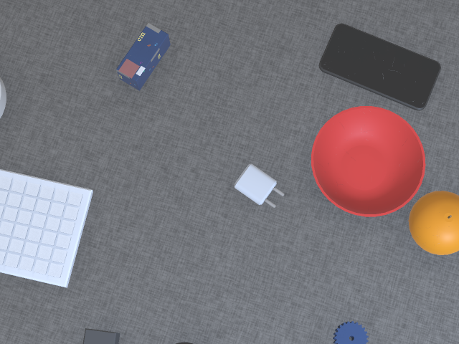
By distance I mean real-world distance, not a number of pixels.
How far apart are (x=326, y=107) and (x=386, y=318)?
0.290 meters

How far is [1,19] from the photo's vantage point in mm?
1188

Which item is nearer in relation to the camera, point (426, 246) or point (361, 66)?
point (426, 246)

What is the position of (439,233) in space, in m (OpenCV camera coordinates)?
(0.256, 0.075, 1.049)

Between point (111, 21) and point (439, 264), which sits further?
point (111, 21)

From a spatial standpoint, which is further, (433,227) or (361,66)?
(361,66)

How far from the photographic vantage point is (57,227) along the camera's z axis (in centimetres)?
110.5

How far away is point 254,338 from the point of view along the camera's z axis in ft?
3.575

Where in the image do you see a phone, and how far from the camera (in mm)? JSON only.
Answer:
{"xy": [380, 67], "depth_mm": 1163}

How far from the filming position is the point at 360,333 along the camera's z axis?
106.9cm

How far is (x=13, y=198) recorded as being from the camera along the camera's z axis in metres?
1.114

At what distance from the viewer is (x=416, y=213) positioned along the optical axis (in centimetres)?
106.9

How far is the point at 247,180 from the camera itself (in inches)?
44.12

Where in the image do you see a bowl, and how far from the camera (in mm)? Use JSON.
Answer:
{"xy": [368, 161], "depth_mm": 1137}

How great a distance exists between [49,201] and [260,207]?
0.900 feet

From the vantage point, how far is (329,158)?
1132mm

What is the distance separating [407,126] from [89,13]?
46.0 centimetres

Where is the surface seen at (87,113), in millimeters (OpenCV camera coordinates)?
(-191, -79, 1158)

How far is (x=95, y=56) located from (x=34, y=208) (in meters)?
0.225
